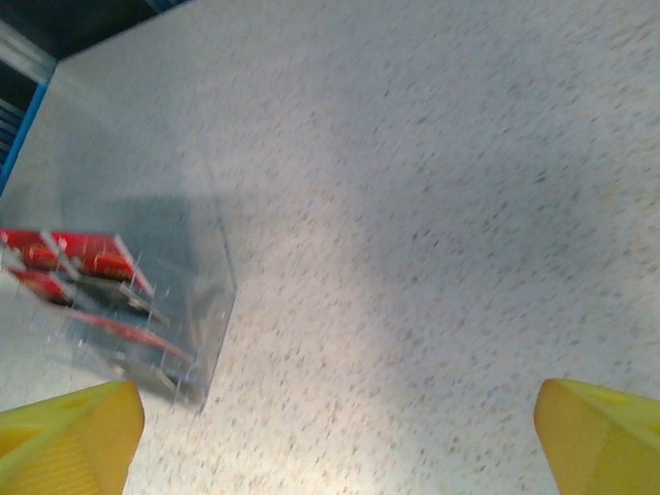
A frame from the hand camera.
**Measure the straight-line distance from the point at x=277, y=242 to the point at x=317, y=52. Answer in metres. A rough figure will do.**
0.20 meters.

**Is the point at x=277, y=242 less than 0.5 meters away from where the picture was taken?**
Yep.

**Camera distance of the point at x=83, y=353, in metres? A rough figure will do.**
0.42 meters.

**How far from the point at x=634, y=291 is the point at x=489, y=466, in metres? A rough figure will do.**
0.12 meters.

